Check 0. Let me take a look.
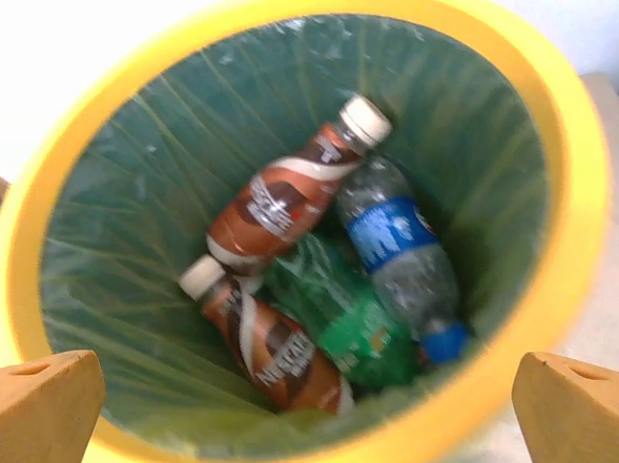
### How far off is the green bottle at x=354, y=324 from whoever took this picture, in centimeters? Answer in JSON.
{"value_cm": 29.4}

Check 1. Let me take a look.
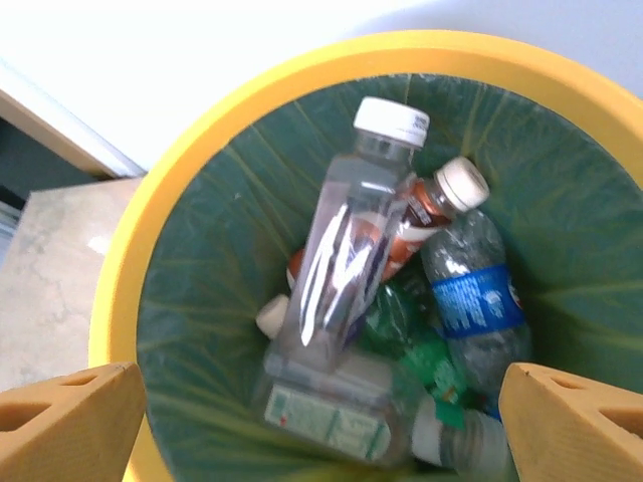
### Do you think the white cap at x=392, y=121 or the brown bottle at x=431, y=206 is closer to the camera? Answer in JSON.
{"value": "white cap"}

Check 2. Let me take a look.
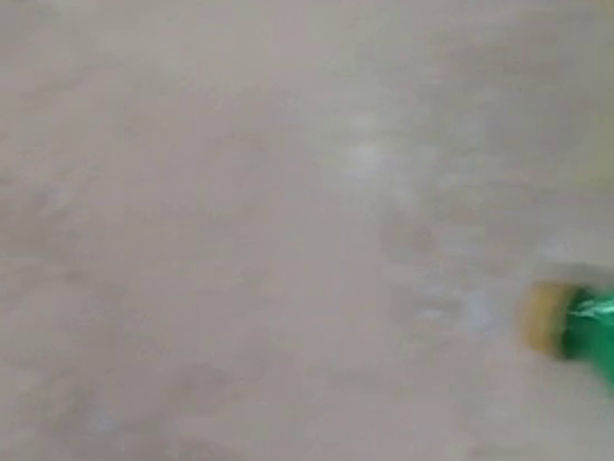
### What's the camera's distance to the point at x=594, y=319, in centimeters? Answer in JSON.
{"value_cm": 35.2}

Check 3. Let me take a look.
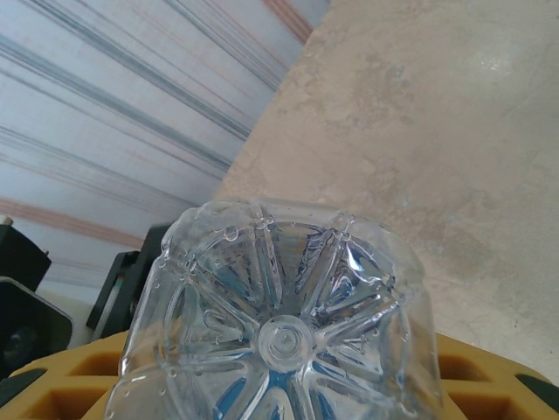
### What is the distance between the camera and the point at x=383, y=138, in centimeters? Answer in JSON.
{"value_cm": 42.4}

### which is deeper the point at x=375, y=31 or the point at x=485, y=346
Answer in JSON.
{"value": "point at x=375, y=31"}

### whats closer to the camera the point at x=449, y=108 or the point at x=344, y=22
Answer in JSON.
{"value": "point at x=449, y=108"}

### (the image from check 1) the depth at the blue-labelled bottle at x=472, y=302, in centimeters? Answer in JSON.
{"value_cm": 26.6}

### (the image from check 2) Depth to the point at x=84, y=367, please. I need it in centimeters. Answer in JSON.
{"value_cm": 51.3}

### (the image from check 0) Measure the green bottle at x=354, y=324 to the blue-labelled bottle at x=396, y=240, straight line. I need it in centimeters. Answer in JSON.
{"value_cm": 6.6}

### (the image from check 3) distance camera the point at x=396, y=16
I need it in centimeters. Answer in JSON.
{"value_cm": 47.4}

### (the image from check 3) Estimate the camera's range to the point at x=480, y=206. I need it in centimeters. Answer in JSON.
{"value_cm": 32.4}

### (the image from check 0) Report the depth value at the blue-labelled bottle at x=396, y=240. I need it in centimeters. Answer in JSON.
{"value_cm": 28.5}

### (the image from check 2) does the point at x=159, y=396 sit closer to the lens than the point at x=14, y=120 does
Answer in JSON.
{"value": true}

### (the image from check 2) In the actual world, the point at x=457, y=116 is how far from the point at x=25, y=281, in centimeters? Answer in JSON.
{"value_cm": 29.5}

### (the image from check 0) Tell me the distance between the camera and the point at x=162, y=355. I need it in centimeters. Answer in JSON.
{"value_cm": 24.3}

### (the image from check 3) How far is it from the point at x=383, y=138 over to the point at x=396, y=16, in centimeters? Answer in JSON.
{"value_cm": 19.0}

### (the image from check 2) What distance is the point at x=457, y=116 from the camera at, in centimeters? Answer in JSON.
{"value_cm": 46.2}

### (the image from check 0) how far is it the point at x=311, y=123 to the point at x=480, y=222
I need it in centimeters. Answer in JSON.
{"value_cm": 14.6}

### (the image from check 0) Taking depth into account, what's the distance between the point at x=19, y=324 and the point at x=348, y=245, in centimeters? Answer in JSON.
{"value_cm": 21.4}

